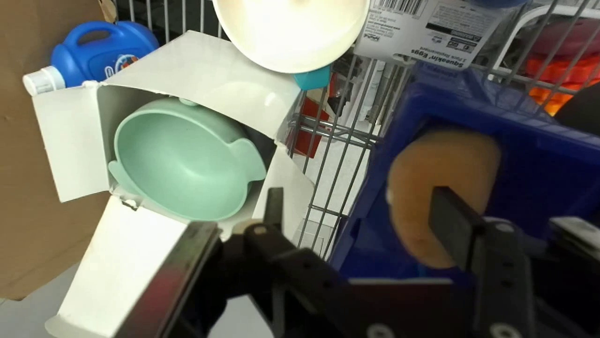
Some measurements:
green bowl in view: Yes.
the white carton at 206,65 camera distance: 12.2 in.
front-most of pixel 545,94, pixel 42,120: Pixel 42,120.
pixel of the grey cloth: Not in view.
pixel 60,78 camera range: 11.9 in.
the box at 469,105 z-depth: 8.2 in.
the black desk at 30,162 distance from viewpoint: Black desk not found.
